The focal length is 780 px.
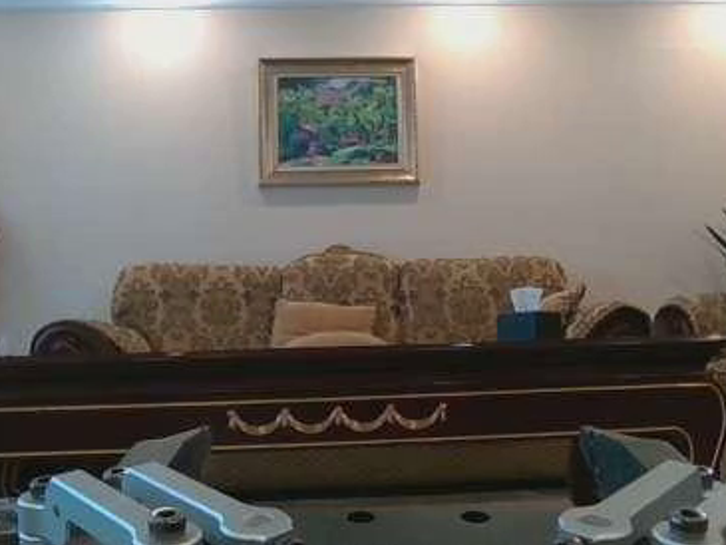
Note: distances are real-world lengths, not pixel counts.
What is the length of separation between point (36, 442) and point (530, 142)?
3.03 metres

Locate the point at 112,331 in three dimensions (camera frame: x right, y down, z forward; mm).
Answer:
(-984, 229, 3059)

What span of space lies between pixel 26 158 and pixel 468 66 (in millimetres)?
2284

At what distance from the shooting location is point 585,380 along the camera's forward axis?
166.8 cm

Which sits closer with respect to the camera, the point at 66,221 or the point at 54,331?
the point at 54,331

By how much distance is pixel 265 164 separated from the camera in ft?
12.85

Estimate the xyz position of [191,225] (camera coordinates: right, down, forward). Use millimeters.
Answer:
(-847, -233, 3860)

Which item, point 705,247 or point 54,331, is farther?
point 705,247

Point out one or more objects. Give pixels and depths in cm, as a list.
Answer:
- table (331,418): 163.5 cm

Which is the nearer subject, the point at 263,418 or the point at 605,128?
the point at 263,418

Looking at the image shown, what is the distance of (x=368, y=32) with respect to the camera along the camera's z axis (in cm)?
405.0

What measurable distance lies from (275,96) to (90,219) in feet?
3.64

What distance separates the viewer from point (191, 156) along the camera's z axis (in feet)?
12.82

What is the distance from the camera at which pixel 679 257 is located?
3.97 meters

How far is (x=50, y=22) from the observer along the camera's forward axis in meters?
3.96

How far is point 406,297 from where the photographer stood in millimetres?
3580

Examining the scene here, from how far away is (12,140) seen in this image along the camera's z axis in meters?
3.86

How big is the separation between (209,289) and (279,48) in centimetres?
134.9
